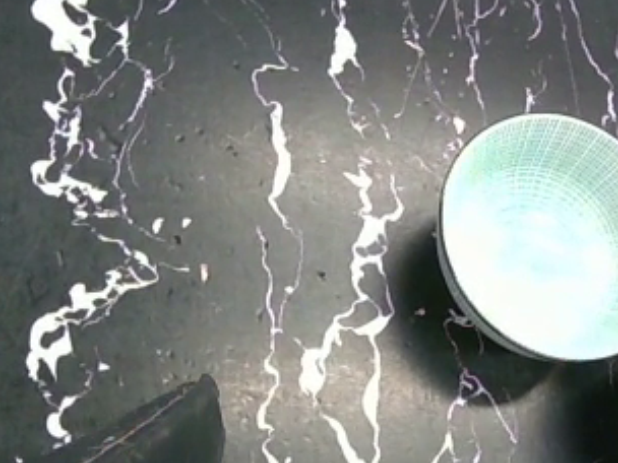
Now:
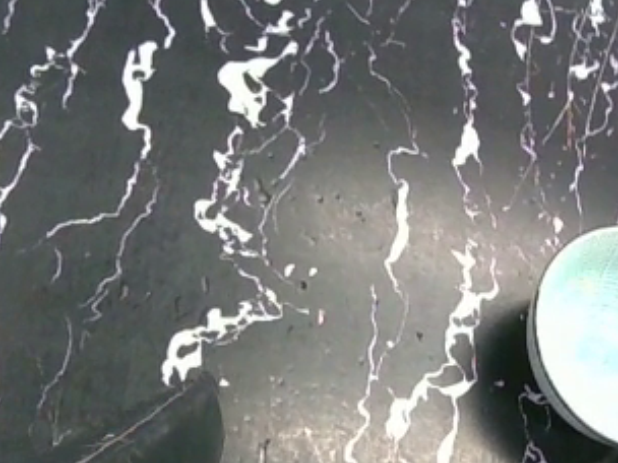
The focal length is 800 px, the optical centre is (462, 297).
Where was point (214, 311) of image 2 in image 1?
[77, 287]
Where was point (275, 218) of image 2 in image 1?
[130, 168]
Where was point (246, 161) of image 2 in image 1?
[85, 107]
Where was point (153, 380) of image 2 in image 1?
[18, 378]
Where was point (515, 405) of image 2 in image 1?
[441, 332]
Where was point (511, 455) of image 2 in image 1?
[445, 388]
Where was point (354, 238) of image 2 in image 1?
[228, 176]
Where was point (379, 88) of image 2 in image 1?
out of view
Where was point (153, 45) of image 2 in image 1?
out of view
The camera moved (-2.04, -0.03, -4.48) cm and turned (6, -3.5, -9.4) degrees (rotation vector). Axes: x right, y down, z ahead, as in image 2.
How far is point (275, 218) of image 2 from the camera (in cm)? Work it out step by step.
Match in image 1: (130, 168)
Lens distortion: small
Without the rotation = (130, 168) rotated by (-6, 3.5, 9.4) degrees = (208, 208)
Parallax in x = 208 - 275 = -67 px
Pixels from centre = 208 - 462 = -254 px
Depth = (focal length × move right - pixels from centre × move ahead) / parallax = (800 × (-2.04) - (-254) × (-4.48)) / (-67) = (-1632 - 1137.92) / (-67) = -2769.92 / (-67) = 41.3 cm
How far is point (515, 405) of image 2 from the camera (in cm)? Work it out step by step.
Match in image 1: (441, 332)
Lens distortion: small
Without the rotation = (441, 332) rotated by (-6, 3.5, 9.4) degrees = (477, 416)
Parallax in x = 477 - 515 = -38 px
Pixels from centre = 477 - 462 = 15 px
Depth = (focal length × move right - pixels from centre × move ahead) / parallax = (800 × (-2.04) - 15 × (-4.48)) / (-38) = (-1632 - (-67.2)) / (-38) = -1564.8 / (-38) = 41.2 cm
